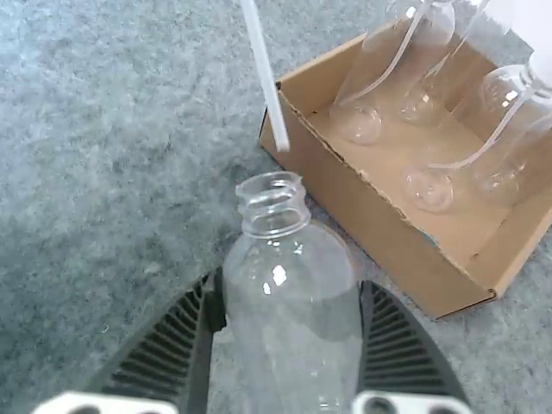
Estimate the distance between the camera and the box at (345, 202). Measure in centimetres. Answer: Roughly 23.1cm.
How far back from the lens is the surface at (209, 157), in centimetres? Answer: Depth: 24.3cm.
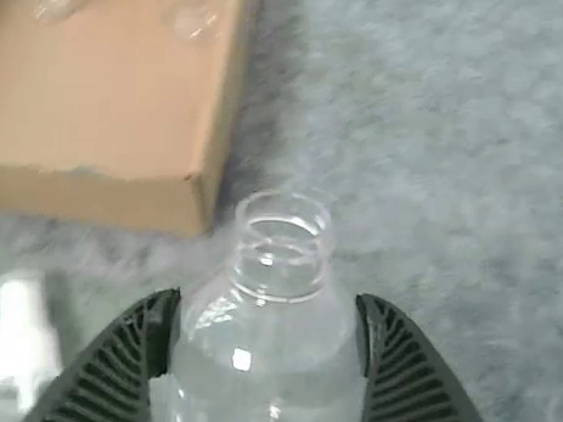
Estimate the distance between the camera and the surface at (482, 71). Measure in centimetres. Answer: Roughly 35.8cm.
How far back from the lens is the surface at (372, 134), in centimetres? Answer: Depth: 33.2cm.
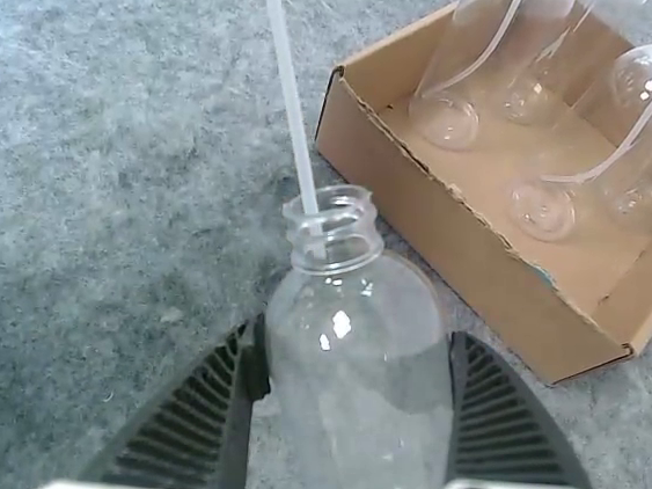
Estimate the distance between the camera and the surface at (71, 239). Measure in centimetres. Answer: Roughly 21.5cm.
How far back from the lens is the surface at (632, 435), in centimetres? Answer: Depth: 23.0cm.
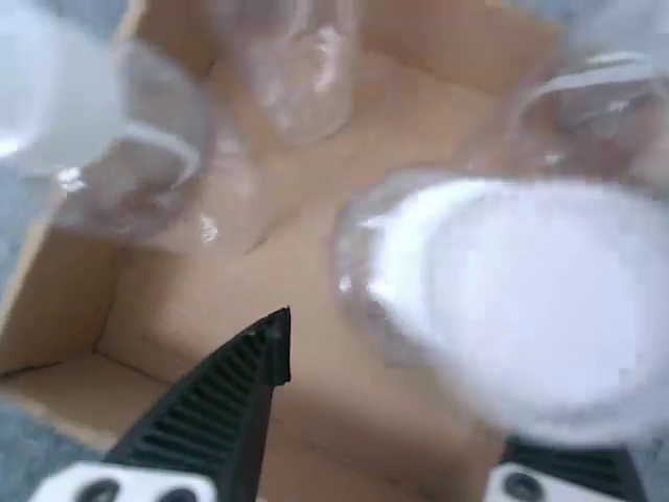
Estimate the distance between the camera and the box at (63, 315). Measure in centimetres. Answer: Roughly 16.2cm.
How far back from the lens is the surface at (513, 482), in centimetres? Answer: Depth: 7.4cm.
